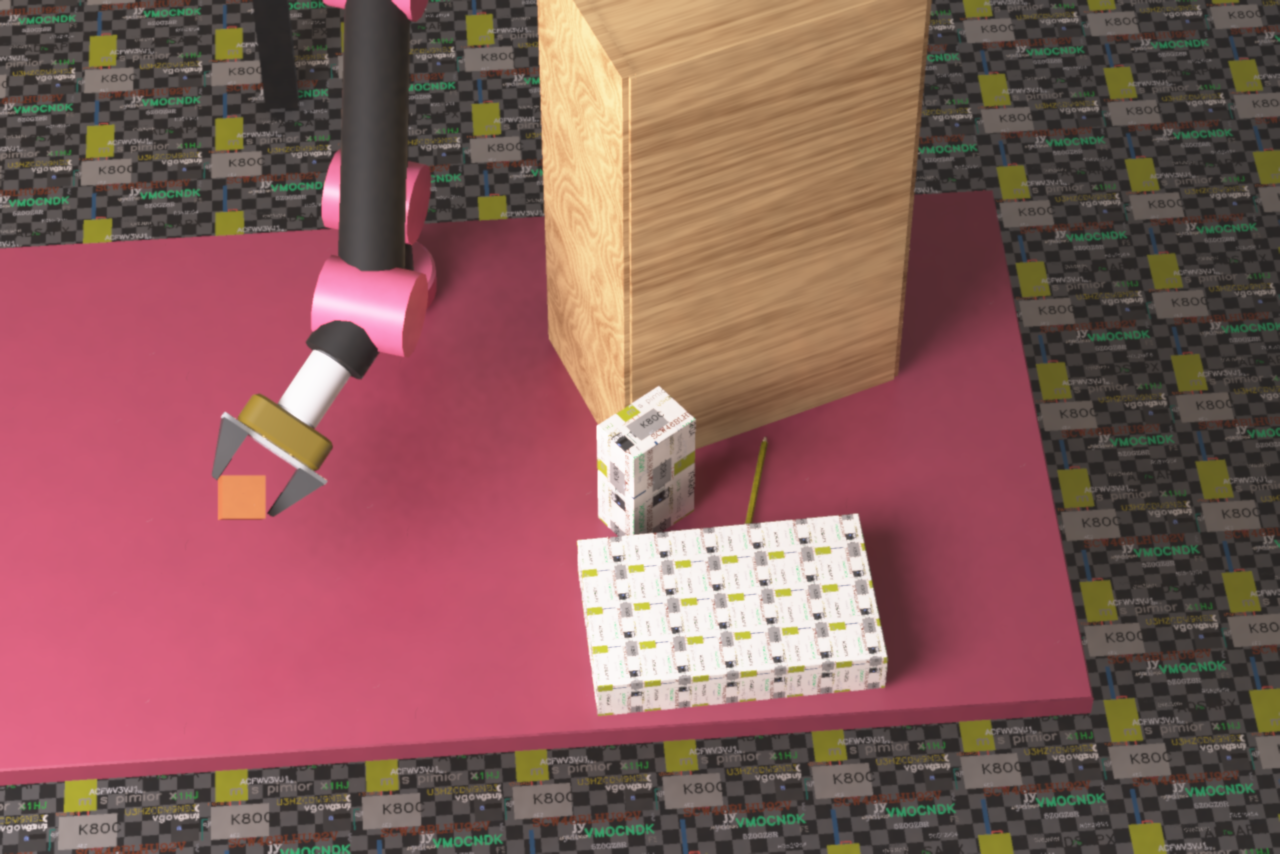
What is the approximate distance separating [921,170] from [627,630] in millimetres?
1841

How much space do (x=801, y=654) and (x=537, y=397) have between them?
491mm

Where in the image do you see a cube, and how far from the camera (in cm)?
[241, 497], 351.2 cm

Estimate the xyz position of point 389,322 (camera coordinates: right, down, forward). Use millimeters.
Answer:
(-261, -109, 3530)

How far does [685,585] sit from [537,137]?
1.809 m

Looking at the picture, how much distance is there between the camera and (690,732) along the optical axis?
357.1 cm

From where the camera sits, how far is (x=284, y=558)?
12.133 feet

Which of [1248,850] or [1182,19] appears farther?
[1182,19]

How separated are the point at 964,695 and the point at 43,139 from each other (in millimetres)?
2252

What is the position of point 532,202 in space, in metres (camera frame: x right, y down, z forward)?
(-0.165, -0.344, 5.204)

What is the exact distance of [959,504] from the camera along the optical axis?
3745 millimetres

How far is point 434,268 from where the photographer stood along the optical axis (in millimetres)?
3924

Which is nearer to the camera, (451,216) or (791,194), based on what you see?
(791,194)

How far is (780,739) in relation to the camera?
15.016 ft

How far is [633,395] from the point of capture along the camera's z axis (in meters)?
3.673

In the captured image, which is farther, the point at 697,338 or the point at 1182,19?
the point at 1182,19

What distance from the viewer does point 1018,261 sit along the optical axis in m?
5.126

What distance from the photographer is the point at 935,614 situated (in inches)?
143.69
